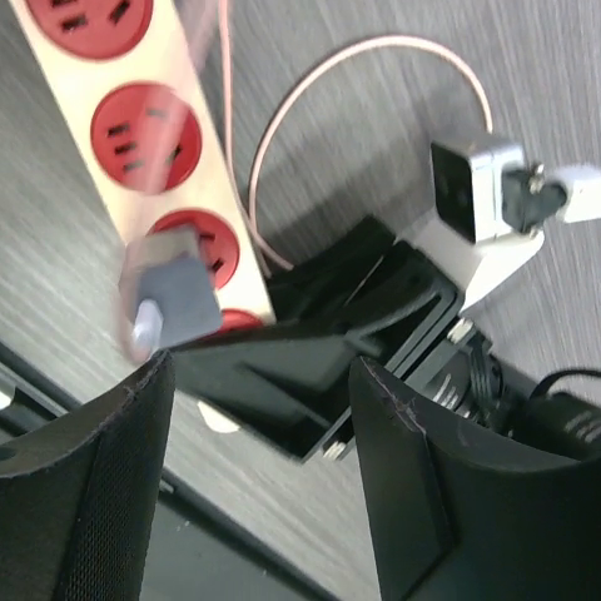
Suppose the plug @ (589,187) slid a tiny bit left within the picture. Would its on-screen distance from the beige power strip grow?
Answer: no
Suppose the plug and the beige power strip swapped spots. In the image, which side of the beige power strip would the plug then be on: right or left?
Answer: left
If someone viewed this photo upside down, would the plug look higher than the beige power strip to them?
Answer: yes
